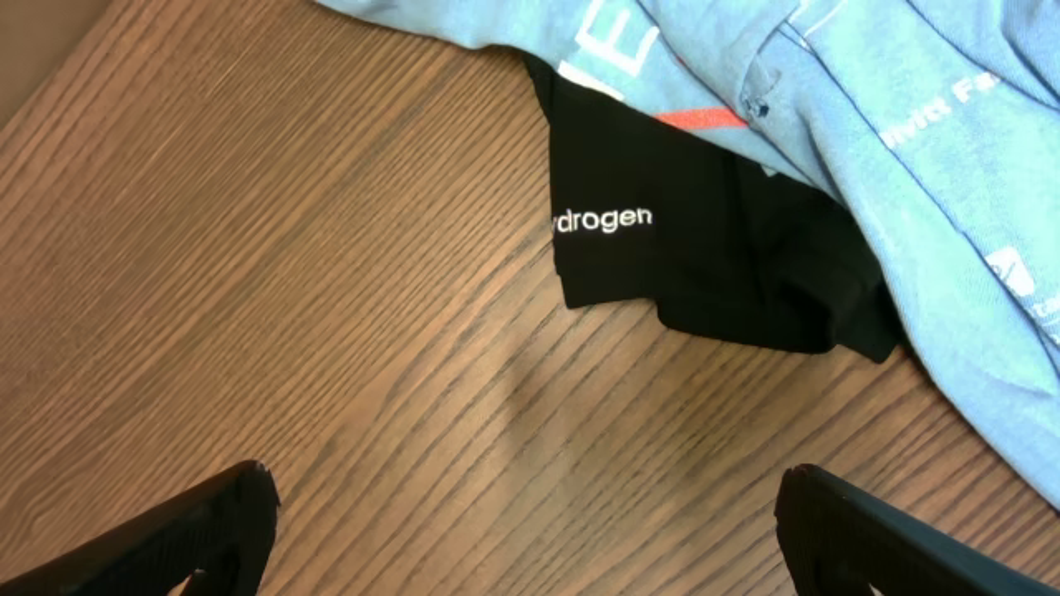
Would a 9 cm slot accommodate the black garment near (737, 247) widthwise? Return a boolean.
True
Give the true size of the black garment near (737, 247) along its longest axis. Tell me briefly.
Tip to tip, the black garment near (737, 247) measures about 14.7 cm.
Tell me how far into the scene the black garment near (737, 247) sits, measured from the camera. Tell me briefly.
Along the camera's viewing axis, the black garment near (737, 247) is 21.2 cm out.
